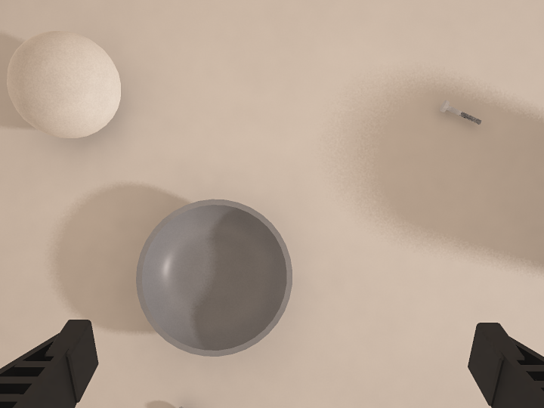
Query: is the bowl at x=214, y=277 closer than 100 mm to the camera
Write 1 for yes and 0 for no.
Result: 0
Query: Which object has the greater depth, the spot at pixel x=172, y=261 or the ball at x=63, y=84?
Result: the spot at pixel x=172, y=261
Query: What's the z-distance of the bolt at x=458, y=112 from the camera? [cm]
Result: 27.8 cm
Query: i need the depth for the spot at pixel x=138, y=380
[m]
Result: 0.249 m
